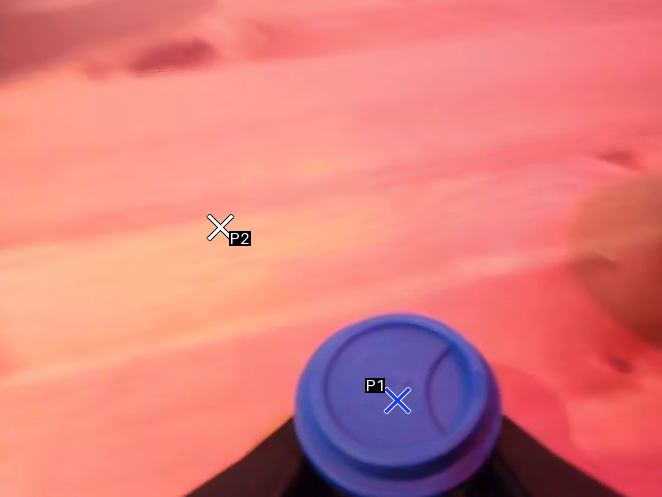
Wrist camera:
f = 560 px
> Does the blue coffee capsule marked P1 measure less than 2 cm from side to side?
nope
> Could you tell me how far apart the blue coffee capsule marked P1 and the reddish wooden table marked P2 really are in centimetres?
about 10.6 cm
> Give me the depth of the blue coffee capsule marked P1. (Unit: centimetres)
about 9.0 cm
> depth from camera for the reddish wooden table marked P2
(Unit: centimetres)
about 17.6 cm
